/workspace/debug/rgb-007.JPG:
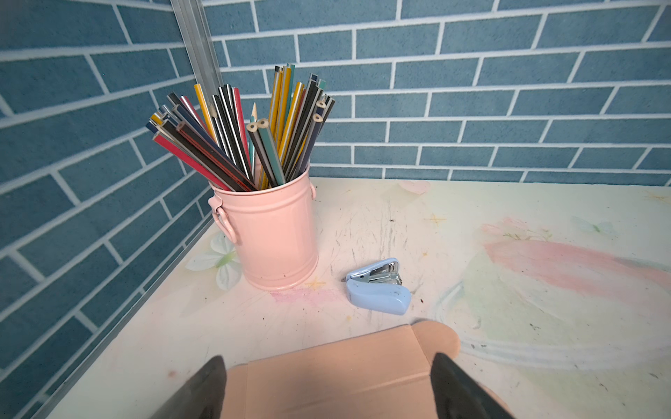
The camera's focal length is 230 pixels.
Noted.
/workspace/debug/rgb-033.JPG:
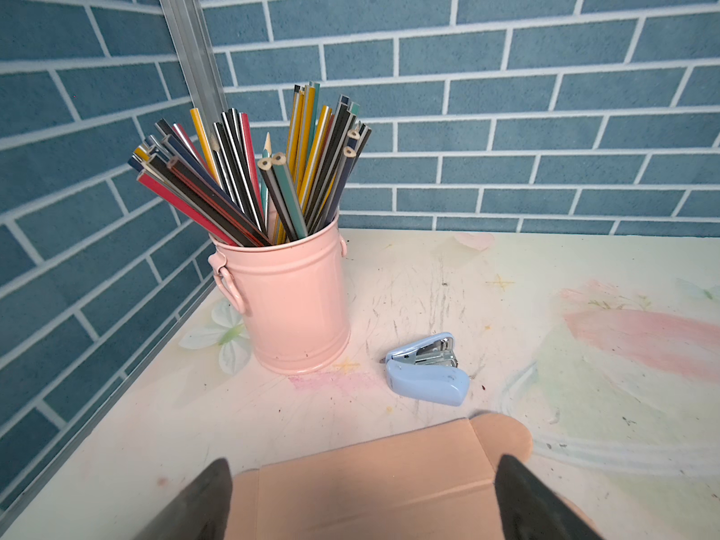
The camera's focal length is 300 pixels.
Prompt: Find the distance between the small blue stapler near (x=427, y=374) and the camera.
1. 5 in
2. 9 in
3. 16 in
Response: 2

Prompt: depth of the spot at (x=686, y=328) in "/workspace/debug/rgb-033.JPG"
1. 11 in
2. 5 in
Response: 1

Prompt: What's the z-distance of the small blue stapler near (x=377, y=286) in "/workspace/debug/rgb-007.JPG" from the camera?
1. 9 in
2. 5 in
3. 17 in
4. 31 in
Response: 1

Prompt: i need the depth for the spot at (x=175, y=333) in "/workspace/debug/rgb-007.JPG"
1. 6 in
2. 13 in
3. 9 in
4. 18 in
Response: 3

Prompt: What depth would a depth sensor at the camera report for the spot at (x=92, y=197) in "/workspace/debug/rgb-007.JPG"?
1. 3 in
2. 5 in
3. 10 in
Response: 3

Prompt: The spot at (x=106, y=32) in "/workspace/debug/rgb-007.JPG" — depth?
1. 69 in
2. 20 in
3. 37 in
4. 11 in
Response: 4

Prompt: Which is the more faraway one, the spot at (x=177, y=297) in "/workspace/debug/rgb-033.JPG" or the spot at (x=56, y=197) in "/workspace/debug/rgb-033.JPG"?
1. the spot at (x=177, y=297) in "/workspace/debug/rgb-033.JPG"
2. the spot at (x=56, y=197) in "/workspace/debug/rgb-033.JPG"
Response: 1

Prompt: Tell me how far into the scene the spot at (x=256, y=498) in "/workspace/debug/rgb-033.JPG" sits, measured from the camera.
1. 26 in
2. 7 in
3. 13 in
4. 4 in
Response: 2

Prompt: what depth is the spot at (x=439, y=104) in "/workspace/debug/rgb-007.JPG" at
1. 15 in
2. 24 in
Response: 1

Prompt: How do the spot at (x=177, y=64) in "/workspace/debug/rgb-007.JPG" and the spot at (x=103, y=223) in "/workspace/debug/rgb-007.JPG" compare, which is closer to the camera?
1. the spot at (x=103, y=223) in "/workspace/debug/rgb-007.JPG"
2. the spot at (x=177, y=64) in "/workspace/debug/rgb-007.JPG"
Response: 1

